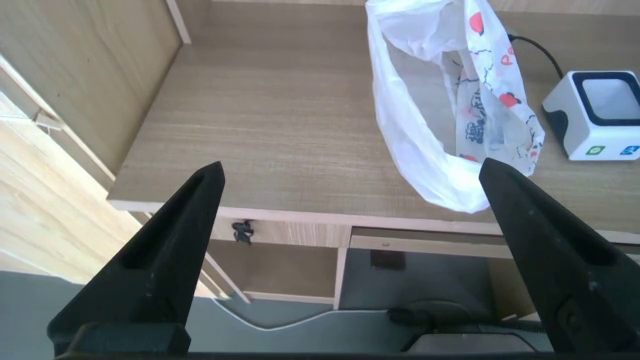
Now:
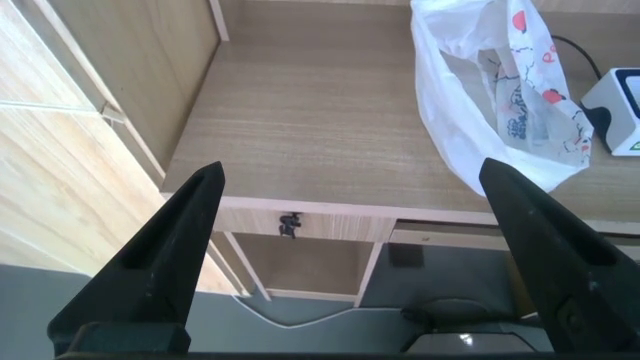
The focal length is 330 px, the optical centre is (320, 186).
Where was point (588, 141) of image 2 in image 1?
[538, 147]
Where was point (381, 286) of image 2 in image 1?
[361, 288]
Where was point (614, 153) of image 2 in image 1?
[571, 158]
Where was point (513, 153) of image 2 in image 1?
[453, 161]
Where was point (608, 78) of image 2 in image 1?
[566, 81]
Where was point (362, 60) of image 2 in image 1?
[324, 62]
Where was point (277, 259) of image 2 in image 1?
[255, 262]
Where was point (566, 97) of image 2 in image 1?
[522, 101]
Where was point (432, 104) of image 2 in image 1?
[384, 108]
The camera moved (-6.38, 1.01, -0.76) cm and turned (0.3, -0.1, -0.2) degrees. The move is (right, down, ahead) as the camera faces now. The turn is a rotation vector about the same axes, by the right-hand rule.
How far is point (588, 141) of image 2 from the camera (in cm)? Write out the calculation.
Match in image 1: (538, 147)
Lens distortion: small
Without the rotation = (538, 147) rotated by (-0.3, 0.1, 0.2) degrees = (539, 149)
Shift in x = 539 - 588 = -49 px
Pixels from centre = 539 - 320 = 219 px
Depth = (focal length × move right - pixels from centre × move ahead) / shift = (330 × (-6.38) - 219 × (-0.76)) / (-49) = (-2105.4 - (-166.44)) / (-49) = -1938.96 / (-49) = 39.6 cm
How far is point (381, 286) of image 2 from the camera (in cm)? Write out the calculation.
Match in image 1: (361, 288)
Lens distortion: small
Without the rotation = (361, 288) rotated by (-0.3, 0.1, 0.2) degrees = (361, 290)
Shift in x = 361 - 381 = -20 px
Pixels from centre = 361 - 320 = 41 px
Depth = (focal length × move right - pixels from centre × move ahead) / shift = (330 × (-6.38) - 41 × (-0.76)) / (-20) = (-2105.4 - (-31.16)) / (-20) = -2074.24 / (-20) = 103.7 cm
